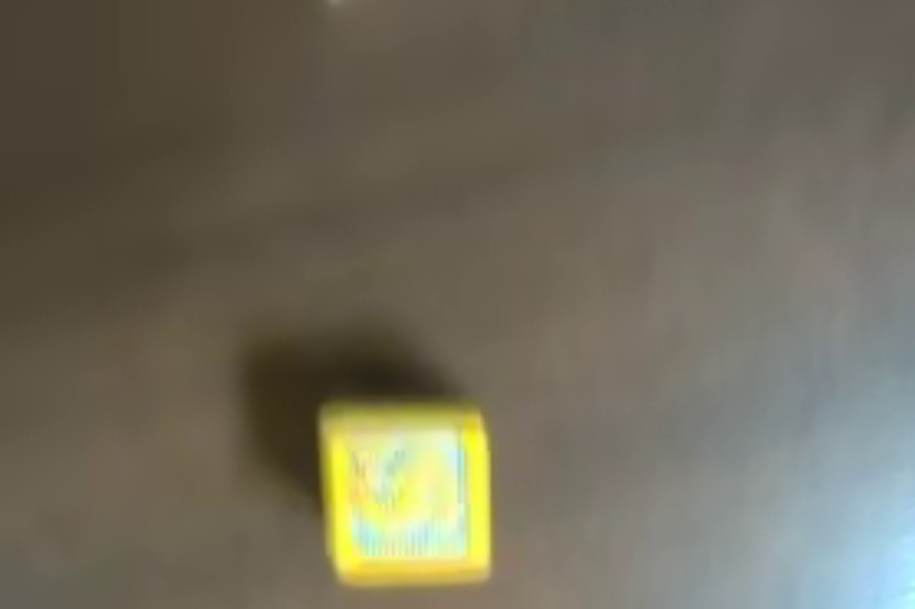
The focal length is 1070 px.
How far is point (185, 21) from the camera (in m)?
0.22
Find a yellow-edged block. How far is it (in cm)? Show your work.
Position in the image: (403, 449)
Edge pixels: (404, 406), (404, 584)
Apparent span = 584 - 406 = 178 px
Actual span: about 3.6 cm
Depth = focal length * actual span / apparent span = 1070 * 3.6 / 178 = 21.6 cm
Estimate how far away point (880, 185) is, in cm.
23.7
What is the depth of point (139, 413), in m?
0.24
